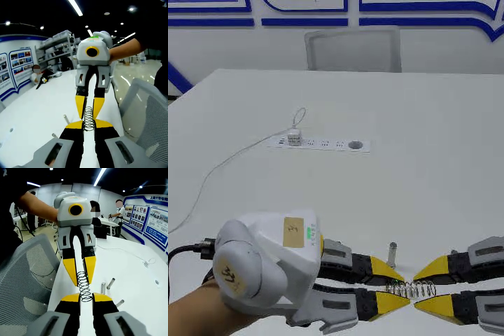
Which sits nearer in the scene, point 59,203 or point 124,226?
point 59,203

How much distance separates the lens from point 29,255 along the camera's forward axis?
227mm

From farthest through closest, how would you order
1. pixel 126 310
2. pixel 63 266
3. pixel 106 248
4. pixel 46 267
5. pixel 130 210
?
pixel 130 210
pixel 106 248
pixel 63 266
pixel 46 267
pixel 126 310

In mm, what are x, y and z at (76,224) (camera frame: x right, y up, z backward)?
(-18, 61, -168)

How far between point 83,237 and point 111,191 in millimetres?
5213

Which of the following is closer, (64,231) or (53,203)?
(64,231)

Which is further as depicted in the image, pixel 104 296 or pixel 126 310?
pixel 126 310

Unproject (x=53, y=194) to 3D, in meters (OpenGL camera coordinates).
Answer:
(-1.892, 3.470, -3.544)

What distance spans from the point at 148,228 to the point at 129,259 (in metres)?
2.605

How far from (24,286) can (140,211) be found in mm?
3788

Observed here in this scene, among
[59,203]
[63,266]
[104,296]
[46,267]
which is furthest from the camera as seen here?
[63,266]

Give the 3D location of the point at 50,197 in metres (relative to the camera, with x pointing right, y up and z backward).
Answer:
(-2.060, 3.313, -3.620)

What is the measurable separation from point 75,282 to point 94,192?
5.007 metres

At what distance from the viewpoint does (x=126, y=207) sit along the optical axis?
3.414m

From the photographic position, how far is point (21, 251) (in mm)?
192

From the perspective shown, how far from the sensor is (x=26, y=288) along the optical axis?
19.0 cm

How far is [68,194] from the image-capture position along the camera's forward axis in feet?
0.471

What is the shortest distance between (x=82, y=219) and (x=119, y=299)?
0.972 feet

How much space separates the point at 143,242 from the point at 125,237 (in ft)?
4.764

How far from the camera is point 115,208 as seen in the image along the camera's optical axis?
402.5 cm

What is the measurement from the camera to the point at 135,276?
0.355 meters

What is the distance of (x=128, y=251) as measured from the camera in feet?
2.006

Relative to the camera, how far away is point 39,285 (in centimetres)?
25.3
